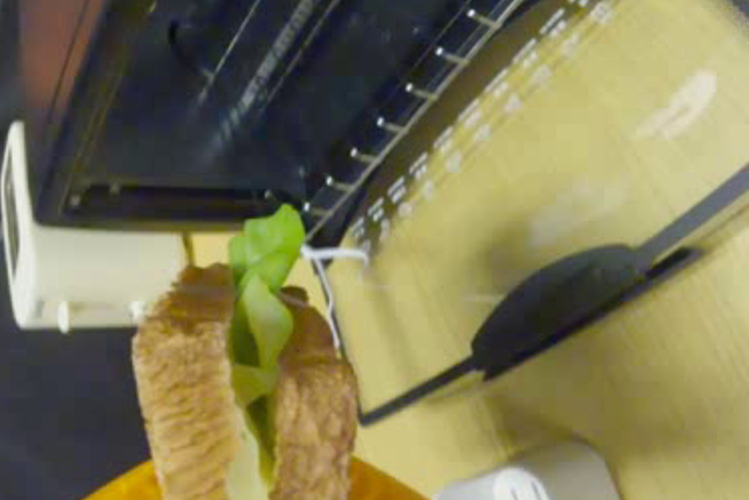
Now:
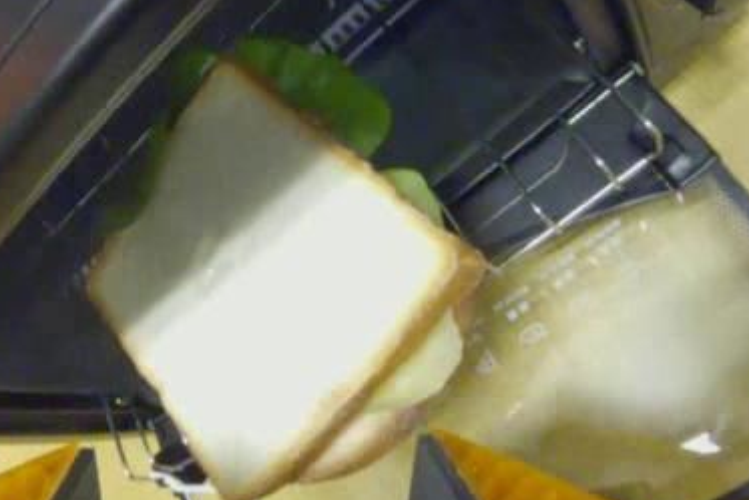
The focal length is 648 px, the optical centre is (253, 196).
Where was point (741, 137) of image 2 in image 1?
out of view
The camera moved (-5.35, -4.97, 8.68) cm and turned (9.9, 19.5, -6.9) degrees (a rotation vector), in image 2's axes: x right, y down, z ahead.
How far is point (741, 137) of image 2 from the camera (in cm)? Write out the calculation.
Same point in image 1: out of view, so can't triangulate
Depth by eye ≈ 18.5 cm
